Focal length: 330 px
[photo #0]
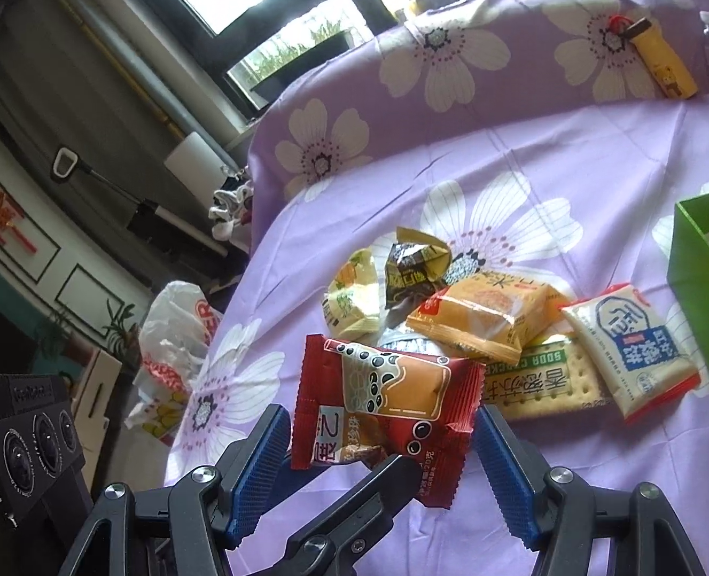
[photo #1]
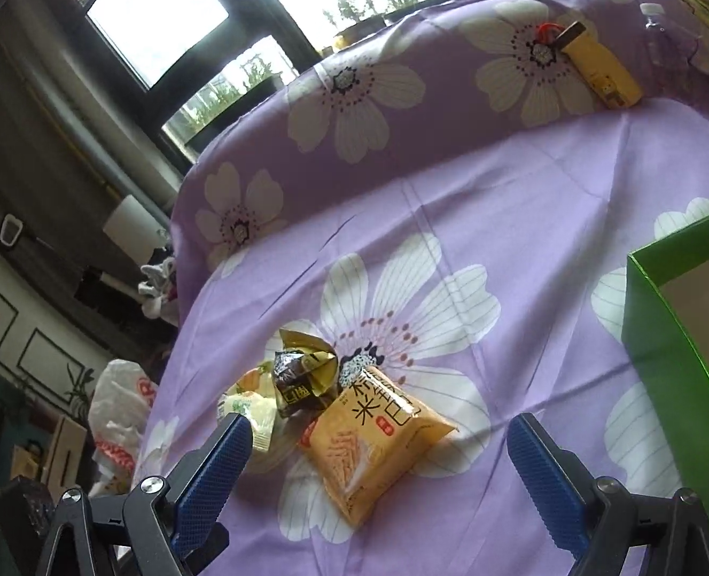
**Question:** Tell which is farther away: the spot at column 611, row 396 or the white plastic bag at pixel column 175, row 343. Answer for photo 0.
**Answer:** Looks like the white plastic bag at pixel column 175, row 343.

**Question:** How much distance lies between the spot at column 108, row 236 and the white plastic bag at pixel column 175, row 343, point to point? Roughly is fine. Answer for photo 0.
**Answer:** Somewhere around 157 centimetres.

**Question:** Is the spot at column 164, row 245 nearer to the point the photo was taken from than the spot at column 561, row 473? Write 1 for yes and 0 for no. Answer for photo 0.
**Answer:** 0

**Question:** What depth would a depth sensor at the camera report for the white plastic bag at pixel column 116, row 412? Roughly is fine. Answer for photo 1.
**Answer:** 56 centimetres or so.

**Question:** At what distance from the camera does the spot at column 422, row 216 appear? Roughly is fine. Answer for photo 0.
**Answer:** About 35 centimetres from the camera.

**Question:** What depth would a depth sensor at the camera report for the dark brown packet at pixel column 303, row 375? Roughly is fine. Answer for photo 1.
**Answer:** Its depth is about 22 centimetres.

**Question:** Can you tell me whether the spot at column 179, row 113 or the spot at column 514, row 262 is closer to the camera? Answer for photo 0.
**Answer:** The nearer one is the spot at column 514, row 262.

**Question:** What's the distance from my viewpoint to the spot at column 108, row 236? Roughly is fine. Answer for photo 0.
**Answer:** Roughly 164 centimetres from the viewpoint.

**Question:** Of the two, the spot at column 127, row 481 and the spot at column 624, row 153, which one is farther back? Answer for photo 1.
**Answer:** The spot at column 127, row 481 is farther.

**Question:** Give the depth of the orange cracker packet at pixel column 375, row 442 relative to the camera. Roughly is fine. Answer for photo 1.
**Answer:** Depth: 17 centimetres.

